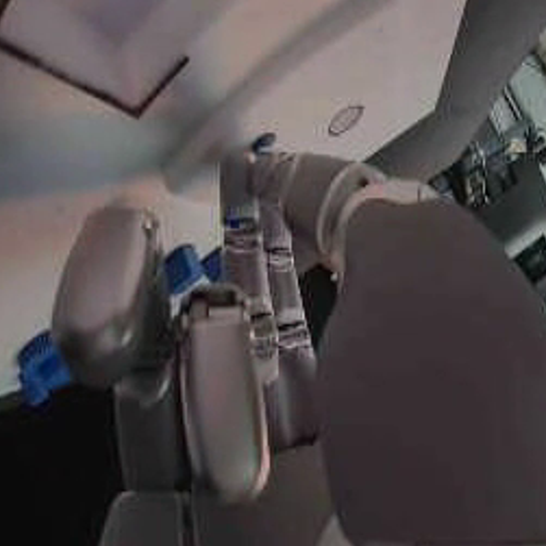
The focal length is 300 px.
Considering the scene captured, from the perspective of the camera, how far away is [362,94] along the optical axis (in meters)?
0.138

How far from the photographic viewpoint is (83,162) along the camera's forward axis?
8.6cm

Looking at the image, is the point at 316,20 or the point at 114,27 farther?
the point at 316,20

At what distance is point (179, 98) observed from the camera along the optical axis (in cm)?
9.0

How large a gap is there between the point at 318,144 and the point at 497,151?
1543 mm

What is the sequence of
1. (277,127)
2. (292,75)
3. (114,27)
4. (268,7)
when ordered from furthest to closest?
1. (277,127)
2. (292,75)
3. (268,7)
4. (114,27)

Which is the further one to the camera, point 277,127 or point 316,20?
point 277,127

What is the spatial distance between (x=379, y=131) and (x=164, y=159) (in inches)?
6.04

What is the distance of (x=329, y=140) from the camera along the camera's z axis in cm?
16.3

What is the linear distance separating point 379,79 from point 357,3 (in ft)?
0.183

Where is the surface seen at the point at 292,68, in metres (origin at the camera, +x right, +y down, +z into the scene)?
(0.005, -0.060, 0.097)

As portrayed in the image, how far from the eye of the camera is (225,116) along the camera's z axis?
10.5cm

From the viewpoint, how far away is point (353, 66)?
0.113 metres

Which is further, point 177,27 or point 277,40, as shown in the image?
point 277,40

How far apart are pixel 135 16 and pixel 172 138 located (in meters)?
0.059

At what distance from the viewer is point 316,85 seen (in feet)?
0.371

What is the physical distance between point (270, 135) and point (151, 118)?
0.054 metres

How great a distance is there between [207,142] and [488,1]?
164 mm

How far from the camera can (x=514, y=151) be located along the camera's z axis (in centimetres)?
114.4

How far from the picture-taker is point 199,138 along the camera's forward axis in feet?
0.365

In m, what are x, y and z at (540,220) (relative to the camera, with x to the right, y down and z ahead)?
(1.310, -0.216, 1.035)

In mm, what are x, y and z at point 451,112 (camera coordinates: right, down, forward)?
(180, -138, 249)

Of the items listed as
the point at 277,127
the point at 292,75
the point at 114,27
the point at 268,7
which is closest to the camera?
the point at 114,27
